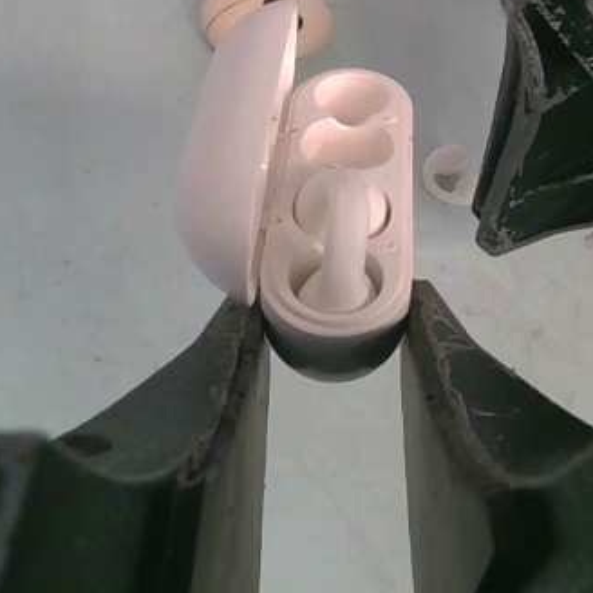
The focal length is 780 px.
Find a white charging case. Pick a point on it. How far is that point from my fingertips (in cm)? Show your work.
Where the fingertips would meet: pixel (343, 297), depth: about 14.9 cm
White charging case: pixel (268, 143), depth: about 12.4 cm
Ahead = object depth - fingertip depth = 12.4 - 14.9 = -2.5 cm
Right of the fingertips: about -1.2 cm
Down from the fingertips: about -2.7 cm
Straight-line distance = sqrt(ahead^2 + right^2 + down^2) = sqrt((-2.5)^2 + (-1.2)^2 + (-2.7)^2) = 3.9 cm
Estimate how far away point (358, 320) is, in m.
0.117
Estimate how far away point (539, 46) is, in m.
0.214
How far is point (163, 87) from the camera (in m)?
0.317
